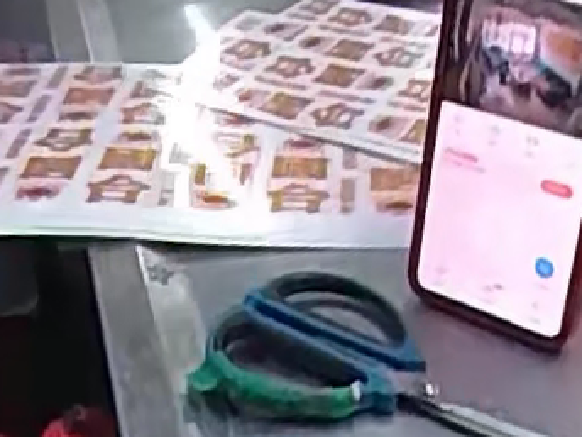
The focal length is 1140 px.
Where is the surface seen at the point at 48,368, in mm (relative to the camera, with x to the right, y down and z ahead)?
(-267, 165, 1250)

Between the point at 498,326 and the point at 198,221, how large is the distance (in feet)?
0.56

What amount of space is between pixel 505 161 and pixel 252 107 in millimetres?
248

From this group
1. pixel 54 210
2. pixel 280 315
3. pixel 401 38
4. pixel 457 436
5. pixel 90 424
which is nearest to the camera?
pixel 457 436

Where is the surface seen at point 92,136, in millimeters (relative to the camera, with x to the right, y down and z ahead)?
(-116, -48, 659)

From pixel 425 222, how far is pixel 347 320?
0.06 meters

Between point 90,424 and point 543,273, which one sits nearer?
point 543,273

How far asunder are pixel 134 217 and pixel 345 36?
11.17 inches

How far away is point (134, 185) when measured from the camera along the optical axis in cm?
61.5

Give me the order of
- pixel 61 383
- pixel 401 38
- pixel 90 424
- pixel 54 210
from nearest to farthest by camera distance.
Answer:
1. pixel 54 210
2. pixel 401 38
3. pixel 90 424
4. pixel 61 383

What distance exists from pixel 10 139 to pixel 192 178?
124mm

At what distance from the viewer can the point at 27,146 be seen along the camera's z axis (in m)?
0.66

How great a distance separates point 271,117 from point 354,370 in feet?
0.82

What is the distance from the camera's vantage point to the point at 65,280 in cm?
126.7

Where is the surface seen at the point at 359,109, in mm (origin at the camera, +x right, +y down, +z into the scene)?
(43, -68, 709)

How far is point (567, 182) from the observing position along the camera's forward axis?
475 mm

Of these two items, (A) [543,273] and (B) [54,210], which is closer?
(A) [543,273]

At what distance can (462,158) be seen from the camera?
0.50 meters

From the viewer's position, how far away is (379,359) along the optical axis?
1.586 ft

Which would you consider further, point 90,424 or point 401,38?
point 90,424

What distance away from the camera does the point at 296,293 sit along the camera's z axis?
52.5 cm

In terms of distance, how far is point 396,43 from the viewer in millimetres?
796

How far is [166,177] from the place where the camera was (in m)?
0.62
